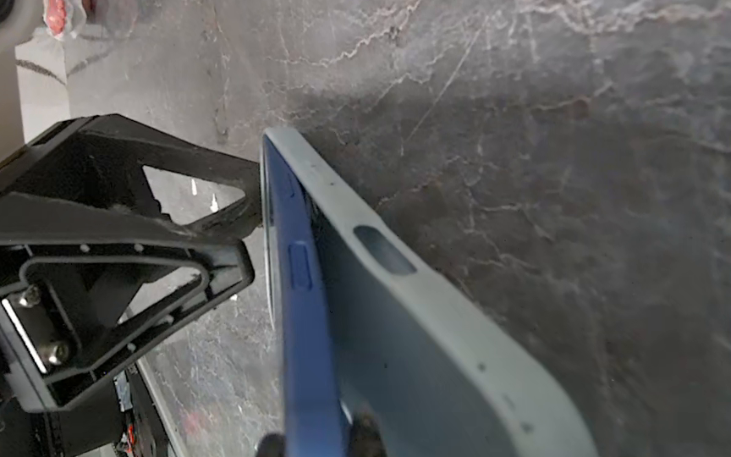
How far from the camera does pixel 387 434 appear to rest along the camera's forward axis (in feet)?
0.375

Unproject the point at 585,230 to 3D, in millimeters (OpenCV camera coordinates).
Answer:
(40, -1, 111)

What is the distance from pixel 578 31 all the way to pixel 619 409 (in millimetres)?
65

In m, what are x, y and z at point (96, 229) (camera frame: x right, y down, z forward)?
(-0.080, 0.000, 0.166)

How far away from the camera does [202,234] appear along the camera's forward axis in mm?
171

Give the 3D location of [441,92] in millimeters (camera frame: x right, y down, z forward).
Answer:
(18, -31, 134)

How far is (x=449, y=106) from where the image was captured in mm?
133

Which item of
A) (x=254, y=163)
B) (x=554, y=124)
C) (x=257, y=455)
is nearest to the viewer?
(x=257, y=455)

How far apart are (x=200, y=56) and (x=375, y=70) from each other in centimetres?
14.0

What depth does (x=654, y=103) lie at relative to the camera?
9.5cm

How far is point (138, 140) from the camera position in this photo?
0.687ft

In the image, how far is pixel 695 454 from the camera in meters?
0.106

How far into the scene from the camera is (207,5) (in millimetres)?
242

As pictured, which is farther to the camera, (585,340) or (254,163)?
(254,163)

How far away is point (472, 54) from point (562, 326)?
0.182ft

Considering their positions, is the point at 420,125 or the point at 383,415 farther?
the point at 420,125

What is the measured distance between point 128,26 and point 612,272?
1.148ft

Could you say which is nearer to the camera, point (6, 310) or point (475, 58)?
point (475, 58)

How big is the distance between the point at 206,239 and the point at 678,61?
128mm

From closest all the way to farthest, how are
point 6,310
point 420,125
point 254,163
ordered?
point 420,125
point 6,310
point 254,163

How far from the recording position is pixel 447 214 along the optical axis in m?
0.142

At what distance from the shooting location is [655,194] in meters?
0.099

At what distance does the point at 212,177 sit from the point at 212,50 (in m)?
0.068
